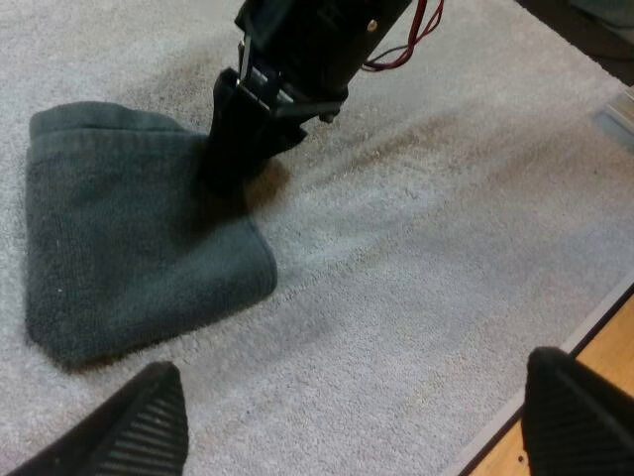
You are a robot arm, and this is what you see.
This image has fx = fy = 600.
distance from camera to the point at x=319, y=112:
32.8cm.
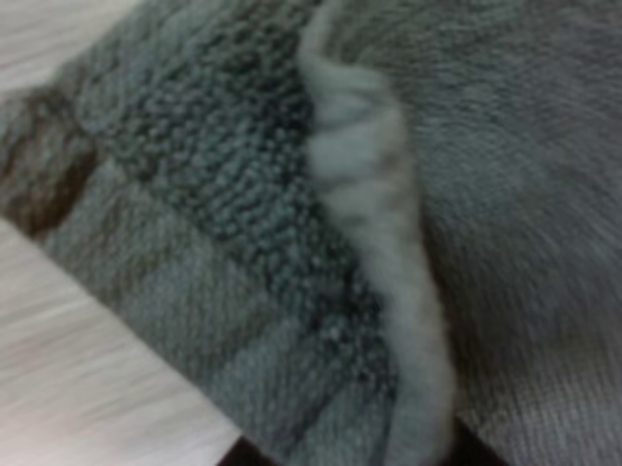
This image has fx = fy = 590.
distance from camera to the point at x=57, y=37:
10.2cm.
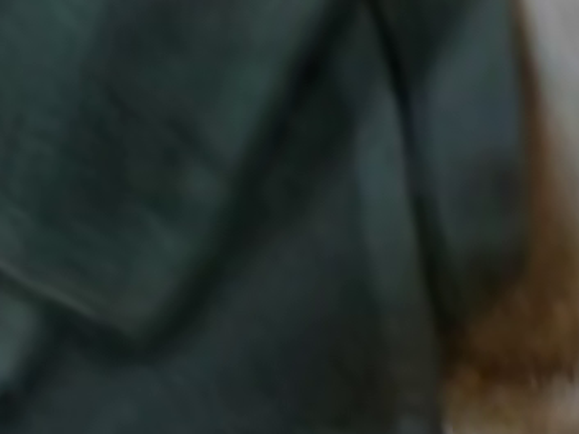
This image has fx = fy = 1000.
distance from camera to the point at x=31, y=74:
23.7cm.
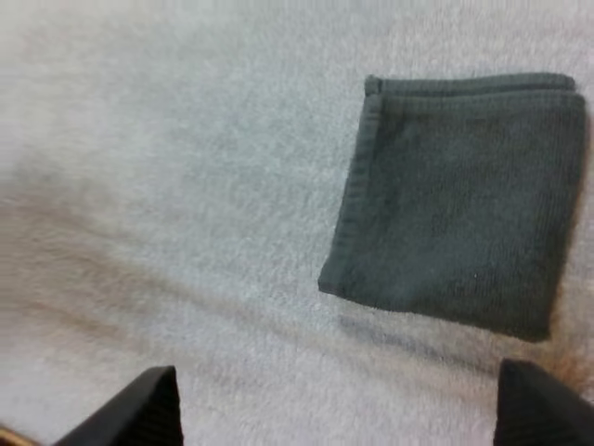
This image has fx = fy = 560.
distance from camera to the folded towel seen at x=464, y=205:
36.6cm.
